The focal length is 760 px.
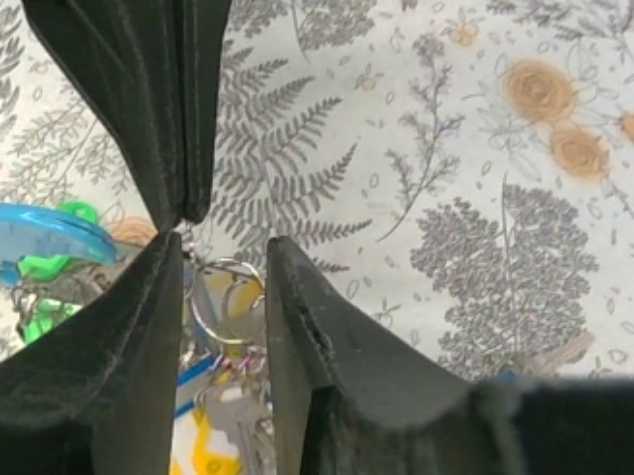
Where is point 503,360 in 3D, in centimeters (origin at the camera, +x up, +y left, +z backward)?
(-5.5, -8.4, -36.4)

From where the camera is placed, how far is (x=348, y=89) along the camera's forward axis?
0.41 m

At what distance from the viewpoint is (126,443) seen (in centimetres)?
7.2

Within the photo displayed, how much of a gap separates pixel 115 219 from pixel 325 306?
0.28m

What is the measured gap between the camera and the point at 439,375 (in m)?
0.09

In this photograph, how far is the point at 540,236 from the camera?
39.0cm

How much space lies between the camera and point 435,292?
0.37 meters

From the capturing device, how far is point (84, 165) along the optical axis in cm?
37.4

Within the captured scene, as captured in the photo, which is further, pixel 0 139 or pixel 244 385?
pixel 0 139

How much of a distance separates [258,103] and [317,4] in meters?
0.08

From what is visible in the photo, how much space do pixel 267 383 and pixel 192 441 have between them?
40 mm

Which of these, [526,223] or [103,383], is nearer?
[103,383]

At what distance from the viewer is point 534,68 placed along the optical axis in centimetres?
42.9

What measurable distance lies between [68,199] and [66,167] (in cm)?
1.9

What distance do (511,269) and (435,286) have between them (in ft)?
0.13

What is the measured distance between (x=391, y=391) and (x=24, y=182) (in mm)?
328

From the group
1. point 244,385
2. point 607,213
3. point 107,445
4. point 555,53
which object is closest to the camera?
point 107,445

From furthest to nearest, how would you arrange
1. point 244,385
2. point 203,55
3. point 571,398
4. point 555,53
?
point 555,53 > point 244,385 > point 203,55 > point 571,398

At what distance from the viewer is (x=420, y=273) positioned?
375mm

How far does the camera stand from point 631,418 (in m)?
0.04

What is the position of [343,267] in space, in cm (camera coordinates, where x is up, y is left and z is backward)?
(-1.4, -1.2, -37.1)

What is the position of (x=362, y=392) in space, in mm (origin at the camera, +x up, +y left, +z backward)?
(-15, -4, -78)

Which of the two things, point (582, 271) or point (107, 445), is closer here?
point (107, 445)
